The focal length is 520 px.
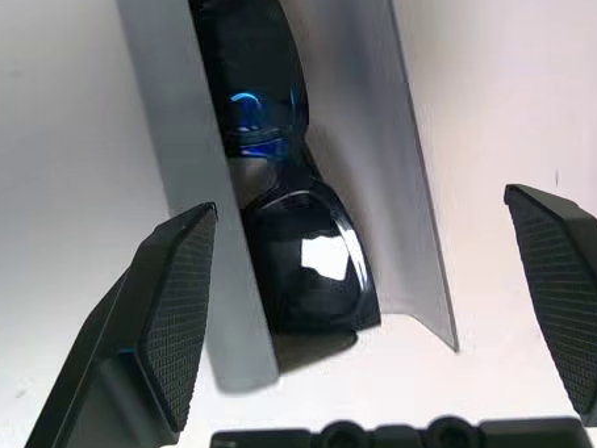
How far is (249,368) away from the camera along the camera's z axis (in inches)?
7.48

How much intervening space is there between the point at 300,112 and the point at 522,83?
0.13 m

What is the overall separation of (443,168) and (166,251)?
0.17 meters

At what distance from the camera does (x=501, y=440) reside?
61 millimetres

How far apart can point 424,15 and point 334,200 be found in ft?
0.33

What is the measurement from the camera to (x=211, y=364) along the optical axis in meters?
0.19

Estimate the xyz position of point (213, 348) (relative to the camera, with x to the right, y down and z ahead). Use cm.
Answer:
(-3.0, 4.5, 19.1)

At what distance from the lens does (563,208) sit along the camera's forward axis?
0.10m

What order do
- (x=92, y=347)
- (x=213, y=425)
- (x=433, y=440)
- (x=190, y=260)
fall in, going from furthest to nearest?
(x=213, y=425), (x=190, y=260), (x=92, y=347), (x=433, y=440)

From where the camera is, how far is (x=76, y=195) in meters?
0.19

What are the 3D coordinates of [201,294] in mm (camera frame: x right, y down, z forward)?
(-21, 15, 113)

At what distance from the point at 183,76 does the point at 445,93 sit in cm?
12.2

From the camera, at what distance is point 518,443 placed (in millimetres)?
61

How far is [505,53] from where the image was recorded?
0.24 m

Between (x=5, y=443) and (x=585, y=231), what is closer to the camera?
(x=585, y=231)

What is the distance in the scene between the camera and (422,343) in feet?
0.80

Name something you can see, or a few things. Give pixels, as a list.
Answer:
- open grey glasses case (192,174)

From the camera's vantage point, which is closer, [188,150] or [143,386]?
[143,386]
